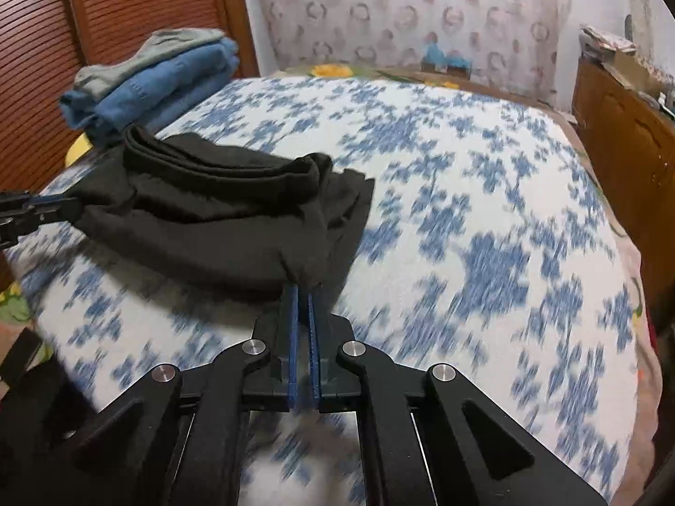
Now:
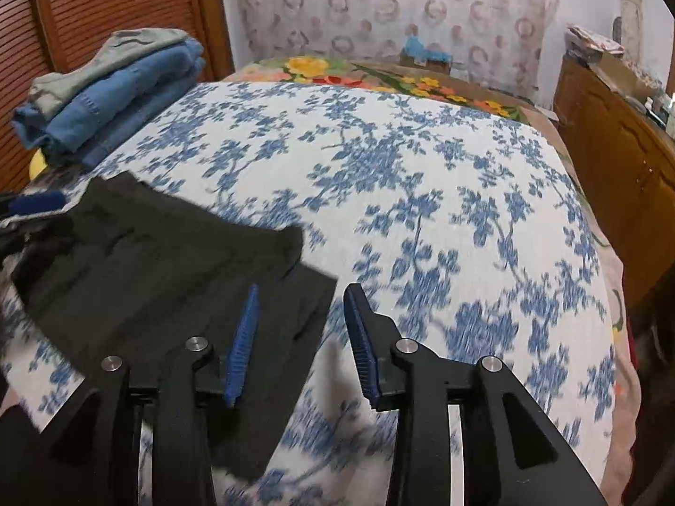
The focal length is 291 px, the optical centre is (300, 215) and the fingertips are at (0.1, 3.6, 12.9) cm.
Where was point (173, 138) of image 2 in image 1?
[214, 121]
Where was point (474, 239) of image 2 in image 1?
[483, 190]
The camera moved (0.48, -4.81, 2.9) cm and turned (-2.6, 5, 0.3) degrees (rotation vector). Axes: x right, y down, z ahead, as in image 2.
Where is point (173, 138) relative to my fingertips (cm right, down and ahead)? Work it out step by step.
Match in image 1: (214, 121)
Lens distortion: large, but it has little effect on this depth
Without the rotation = (214, 121) rotated by (2.6, -5, -0.3) degrees = (183, 104)
Shift in y = 104 − 138 = -34 px
Pixels from centre = 104 − 215 = -111 px
Depth = (focal length × move down − pixels from centre × move ahead) / shift = (291 × (-4.81) − (-111) × 2.9) / (-34) = (-1399.71 − (-321.9)) / (-34) = -1077.81 / (-34) = 31.7 cm
Right of the camera ≈ -15.2 cm
Down from the camera ≈ -9.2 cm
Offset = (right, down, depth) − fingertips = (-15.2, -9.2, 31.7) − (0.1, 3.6, 12.9) = (-15.3, -12.8, 18.8) cm
Would closing now pinch that exact spot? no
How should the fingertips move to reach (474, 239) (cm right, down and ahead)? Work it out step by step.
Match in image 1: (483, 190)
Lens distortion: too large to triangulate
Depth by eye ≈ 17.7 cm
Right of the camera ≈ 12.2 cm
Down from the camera ≈ 1.7 cm
Offset = (right, down, depth) − fingertips = (12.2, 1.7, 17.7) − (0.1, 3.6, 12.9) = (12.1, -1.9, 4.8) cm
Would closing now pinch that exact spot? no
